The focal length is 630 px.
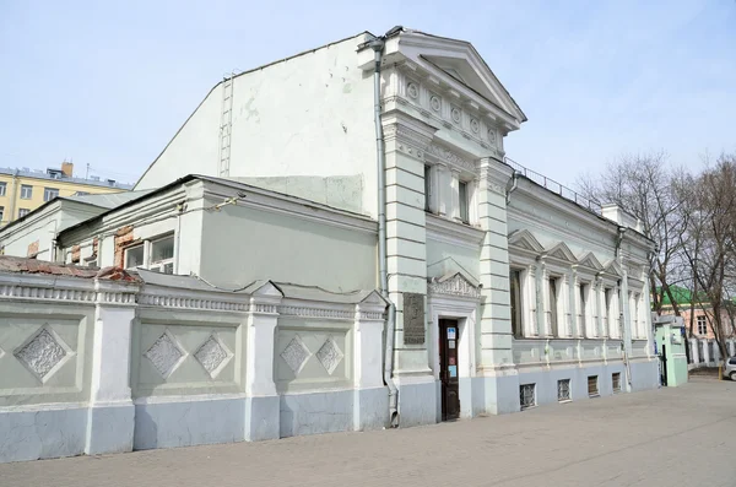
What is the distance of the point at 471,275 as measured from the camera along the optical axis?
47.2 feet

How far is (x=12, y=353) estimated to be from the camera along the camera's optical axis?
6898mm

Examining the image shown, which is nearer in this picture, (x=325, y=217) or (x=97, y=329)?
(x=97, y=329)

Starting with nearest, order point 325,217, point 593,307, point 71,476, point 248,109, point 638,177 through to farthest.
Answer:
point 71,476 < point 325,217 < point 248,109 < point 593,307 < point 638,177

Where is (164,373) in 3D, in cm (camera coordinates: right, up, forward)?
(-267, -171, 822)

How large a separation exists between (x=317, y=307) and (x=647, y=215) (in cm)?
3094

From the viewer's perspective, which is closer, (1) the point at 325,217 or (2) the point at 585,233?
(1) the point at 325,217

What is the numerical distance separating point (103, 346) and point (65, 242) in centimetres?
722

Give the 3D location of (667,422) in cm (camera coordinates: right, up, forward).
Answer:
(632, -377, 1318)

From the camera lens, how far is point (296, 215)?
1074cm

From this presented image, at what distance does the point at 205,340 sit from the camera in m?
8.73

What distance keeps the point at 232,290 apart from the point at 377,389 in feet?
11.5

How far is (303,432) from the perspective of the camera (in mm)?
9867

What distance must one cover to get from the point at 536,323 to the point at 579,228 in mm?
5198

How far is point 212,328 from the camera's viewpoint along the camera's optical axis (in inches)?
348

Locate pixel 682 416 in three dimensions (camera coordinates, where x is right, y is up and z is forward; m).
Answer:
(7.25, -3.98, 14.41)

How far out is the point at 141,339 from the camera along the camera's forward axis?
8008 mm

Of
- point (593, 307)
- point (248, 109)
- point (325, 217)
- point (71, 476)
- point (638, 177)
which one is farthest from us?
point (638, 177)

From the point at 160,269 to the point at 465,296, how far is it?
659 centimetres

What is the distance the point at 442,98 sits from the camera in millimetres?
13922

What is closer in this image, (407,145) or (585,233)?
(407,145)

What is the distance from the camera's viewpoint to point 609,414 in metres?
15.0

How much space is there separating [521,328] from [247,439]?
9.98 meters
